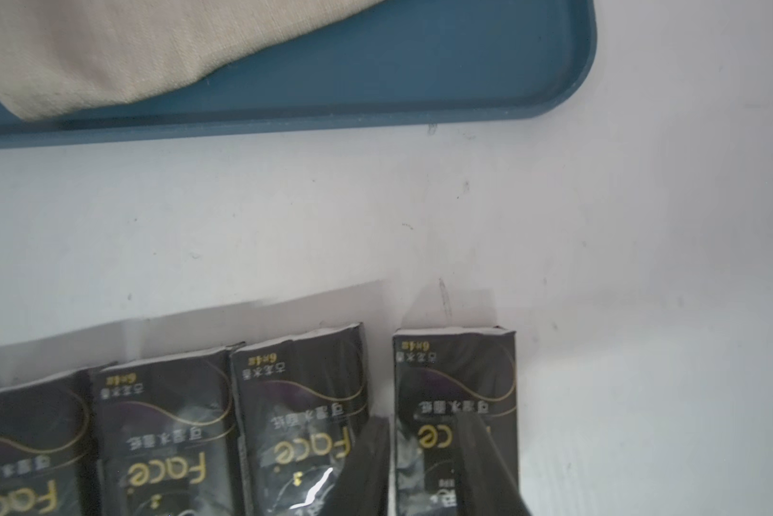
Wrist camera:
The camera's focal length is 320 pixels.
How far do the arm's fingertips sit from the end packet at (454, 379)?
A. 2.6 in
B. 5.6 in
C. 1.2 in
C
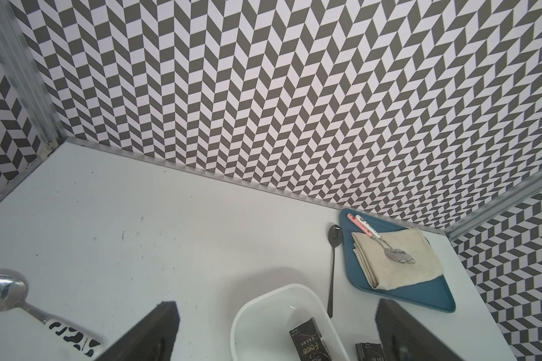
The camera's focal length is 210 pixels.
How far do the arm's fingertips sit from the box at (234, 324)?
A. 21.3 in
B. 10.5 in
B
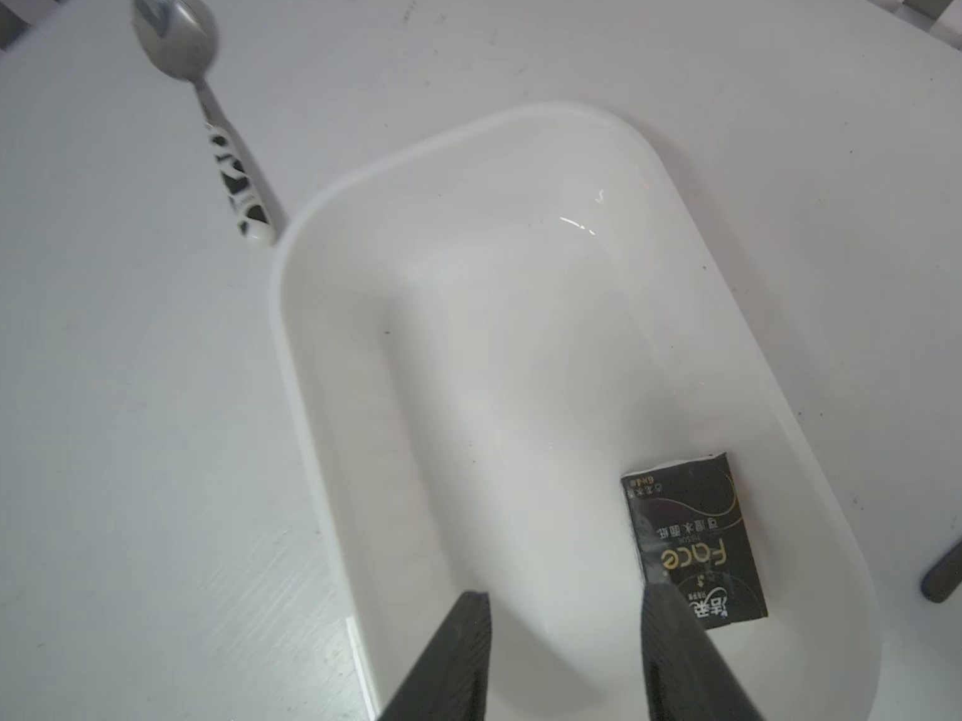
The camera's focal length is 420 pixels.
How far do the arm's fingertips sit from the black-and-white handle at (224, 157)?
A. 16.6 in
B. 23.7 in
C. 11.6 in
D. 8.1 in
C
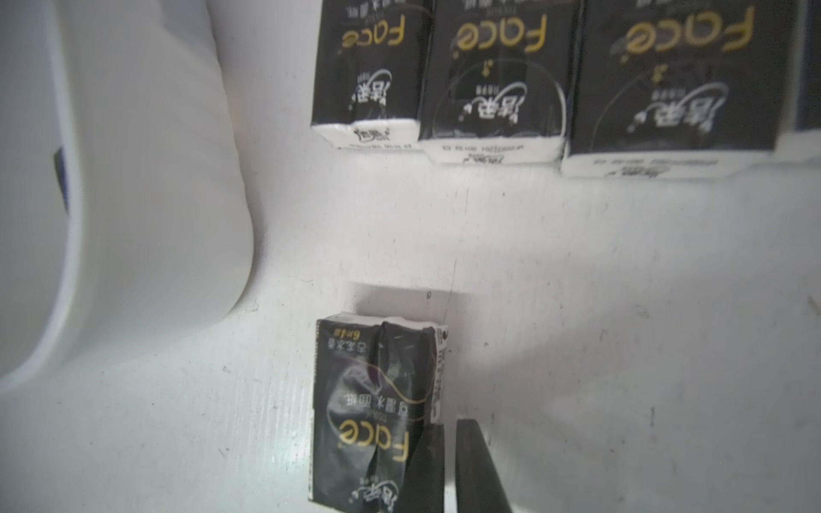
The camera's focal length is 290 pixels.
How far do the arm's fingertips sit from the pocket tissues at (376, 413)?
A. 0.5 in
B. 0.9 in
B
